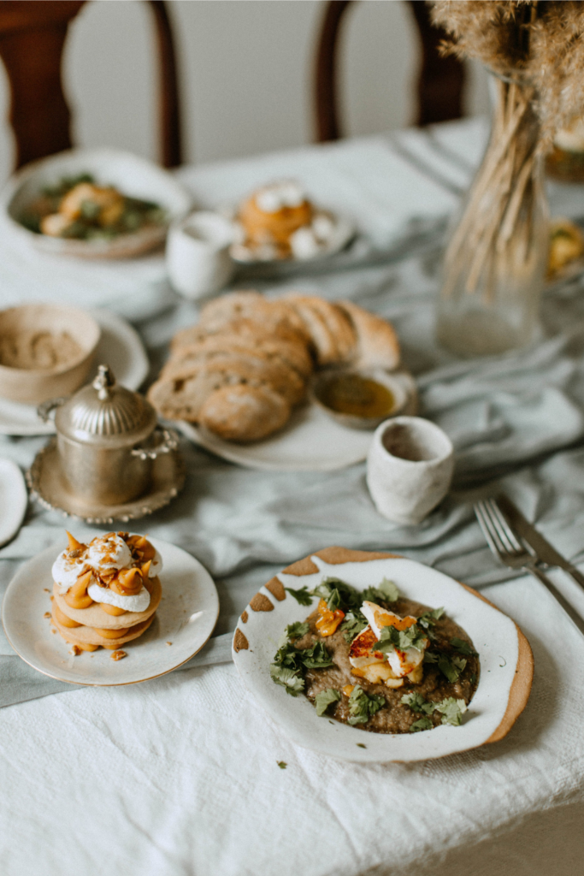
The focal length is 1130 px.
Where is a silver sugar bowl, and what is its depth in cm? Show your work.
Location: (107, 440)
Edge pixels: (87, 385), (130, 500)
Size in the image = sqrt((130 - 87)^2 + (500 - 385)^2) = 123 px
Actual size: about 10.3 cm
Distance from the camera = focal length * actual size / size in the image = 1130 * 10.3 / 123 = 94.6 cm
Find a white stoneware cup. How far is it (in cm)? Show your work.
Location: (409, 469)
Edge pixels: (401, 523), (415, 417)
Size in the image = sqrt((415 - 401)^2 + (523 - 417)^2) = 107 px
Actual size: about 9.4 cm
Distance from the camera = focal length * actual size / size in the image = 1130 * 9.4 / 107 = 99.3 cm
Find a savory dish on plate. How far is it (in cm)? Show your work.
Location: (380, 659)
Edge pixels: (235, 630), (530, 689)
Size in the image = sqrt((530 - 235)^2 + (689 - 630)^2) = 301 px
Actual size: about 22.7 cm
Distance from the camera = focal length * actual size / size in the image = 1130 * 22.7 / 301 = 85.2 cm
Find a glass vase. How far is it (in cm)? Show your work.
Location: (498, 240)
Edge pixels: (479, 353), (523, 87)
Size in the image = sqrt((523 - 479)^2 + (353 - 87)^2) = 270 px
Actual size: about 27.3 cm
Distance from the camera = focal length * actual size / size in the image = 1130 * 27.3 / 270 = 114.3 cm
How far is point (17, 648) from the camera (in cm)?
84.7
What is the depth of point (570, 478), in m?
1.074
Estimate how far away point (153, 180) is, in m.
1.432
